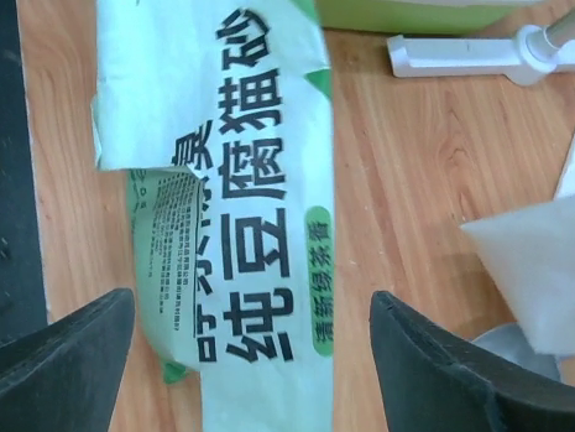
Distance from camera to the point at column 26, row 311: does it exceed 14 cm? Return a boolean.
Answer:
true
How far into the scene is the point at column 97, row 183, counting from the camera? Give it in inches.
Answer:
~13.1 in
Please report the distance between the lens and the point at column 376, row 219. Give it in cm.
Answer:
~41.0 cm
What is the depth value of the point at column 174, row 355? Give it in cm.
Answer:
~22.2 cm
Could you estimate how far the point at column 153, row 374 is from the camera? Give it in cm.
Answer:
~30.9 cm
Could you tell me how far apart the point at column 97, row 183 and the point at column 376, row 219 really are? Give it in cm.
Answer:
~22.3 cm
